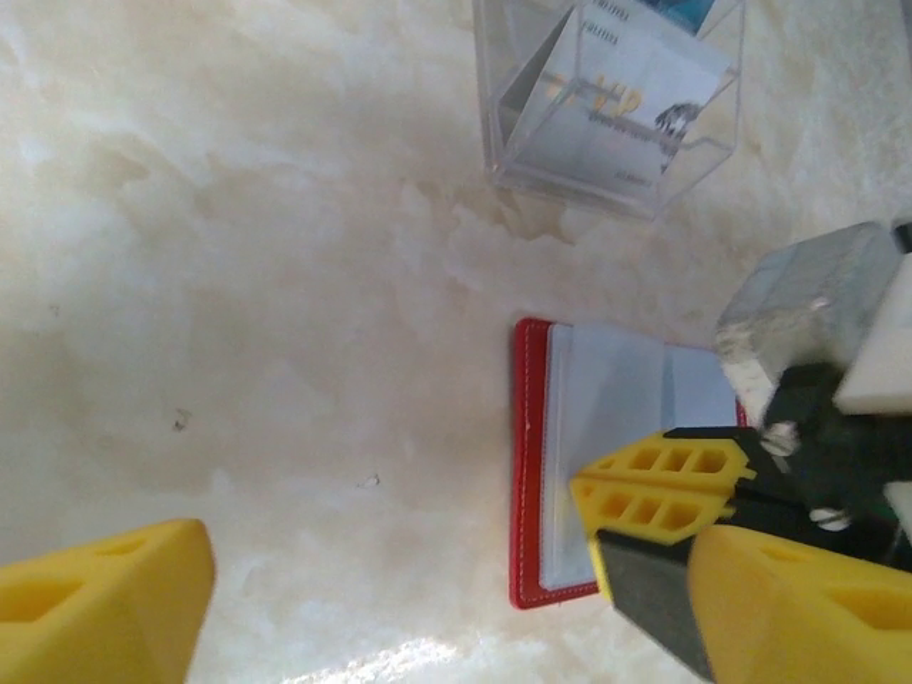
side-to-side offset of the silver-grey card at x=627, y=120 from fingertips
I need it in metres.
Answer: right by 0.071 metres
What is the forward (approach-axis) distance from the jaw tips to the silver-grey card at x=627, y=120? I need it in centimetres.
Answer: roughly 17.3 centimetres
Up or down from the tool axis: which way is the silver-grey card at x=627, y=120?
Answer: up
